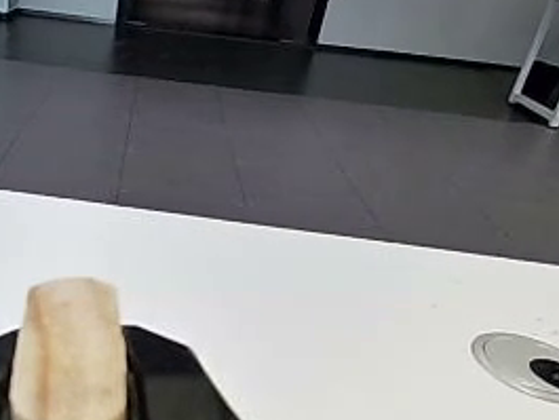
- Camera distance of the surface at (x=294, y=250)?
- 0.434 metres
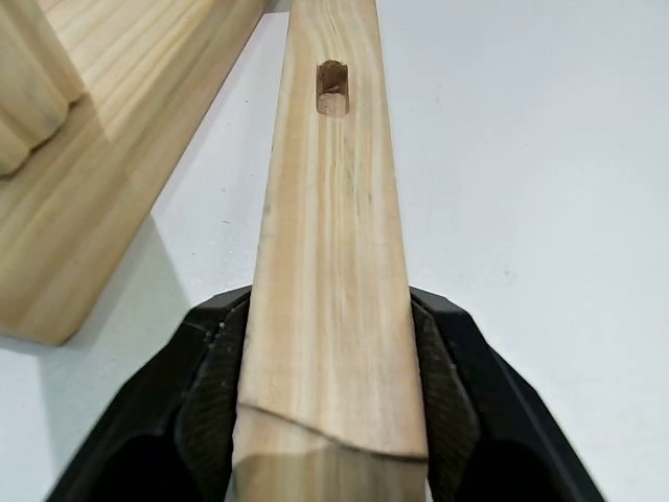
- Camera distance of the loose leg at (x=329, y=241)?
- 0.090 metres
